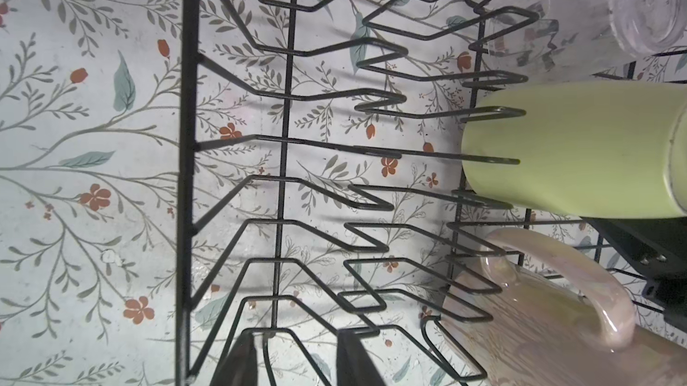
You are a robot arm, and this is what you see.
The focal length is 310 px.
**Which side of the image, left or right, is nearer to the yellow-green mug? Answer in JSON.**
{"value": "right"}

**Would the centre of the photo get closer to the dish rack at [477, 80] if the dish rack at [477, 80] were nudged slightly leftward? Answer in JSON.**
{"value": "yes"}

